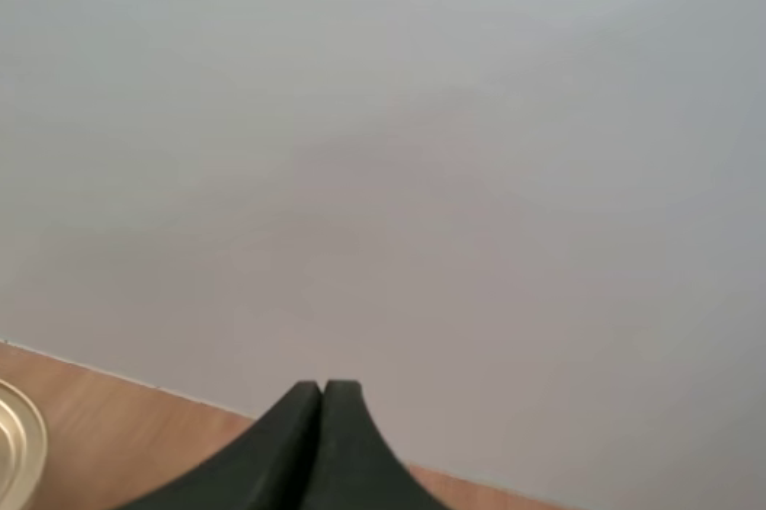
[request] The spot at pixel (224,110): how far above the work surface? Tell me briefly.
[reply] The spot at pixel (224,110) is 24.8 centimeters above the work surface.
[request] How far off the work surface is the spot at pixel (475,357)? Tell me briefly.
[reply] Relative to the work surface, the height of the spot at pixel (475,357) is 11.5 centimeters.
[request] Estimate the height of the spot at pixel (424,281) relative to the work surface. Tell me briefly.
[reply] The spot at pixel (424,281) is 16.6 centimeters above the work surface.
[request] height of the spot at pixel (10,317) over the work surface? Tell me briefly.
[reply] Measured up from the work surface, the spot at pixel (10,317) is at 1.8 centimeters.
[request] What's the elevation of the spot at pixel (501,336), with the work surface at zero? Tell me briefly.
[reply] Relative to the work surface, the height of the spot at pixel (501,336) is 14.0 centimeters.
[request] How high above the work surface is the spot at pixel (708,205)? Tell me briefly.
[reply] Measured up from the work surface, the spot at pixel (708,205) is at 27.7 centimeters.
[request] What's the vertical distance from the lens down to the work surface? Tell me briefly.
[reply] The camera is 35.4 centimeters above the work surface.
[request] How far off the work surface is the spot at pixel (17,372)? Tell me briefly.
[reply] The spot at pixel (17,372) is 0.0 centimeters above the work surface.
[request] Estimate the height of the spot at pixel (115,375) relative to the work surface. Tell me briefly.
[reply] Measured up from the work surface, the spot at pixel (115,375) is at 0.0 centimeters.
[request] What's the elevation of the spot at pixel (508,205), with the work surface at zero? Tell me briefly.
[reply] Measured up from the work surface, the spot at pixel (508,205) is at 23.9 centimeters.
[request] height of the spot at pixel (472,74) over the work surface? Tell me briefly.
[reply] The spot at pixel (472,74) is 31.4 centimeters above the work surface.
